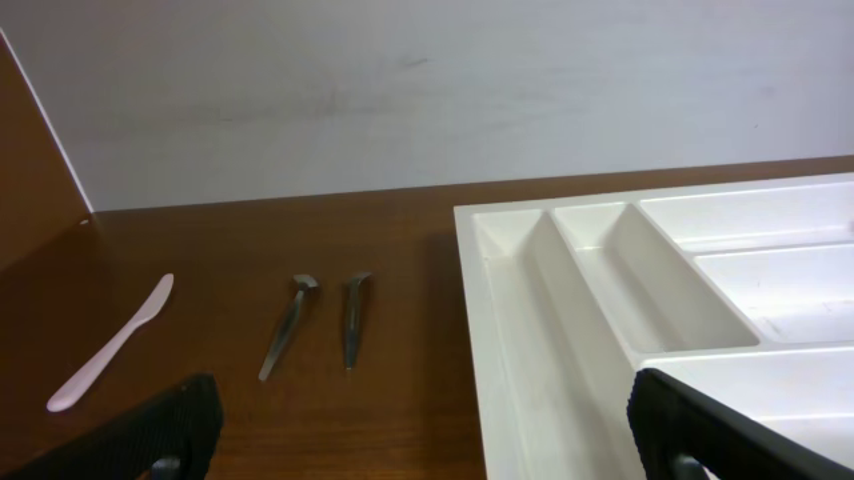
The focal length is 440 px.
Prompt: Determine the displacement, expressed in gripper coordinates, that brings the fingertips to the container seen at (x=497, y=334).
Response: 45 mm right, then 107 mm down, then 157 mm forward

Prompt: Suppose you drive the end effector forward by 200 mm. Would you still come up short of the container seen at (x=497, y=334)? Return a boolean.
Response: false

